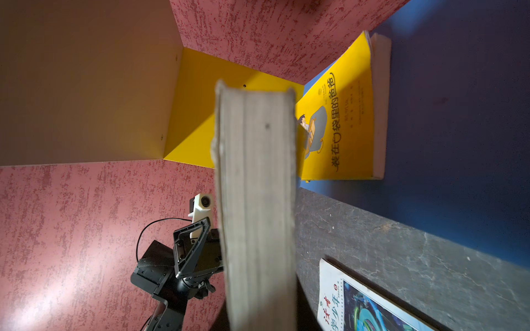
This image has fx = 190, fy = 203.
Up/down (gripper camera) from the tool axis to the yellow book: Up.
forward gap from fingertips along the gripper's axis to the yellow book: 16.1 centimetres.
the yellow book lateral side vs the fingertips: Right.
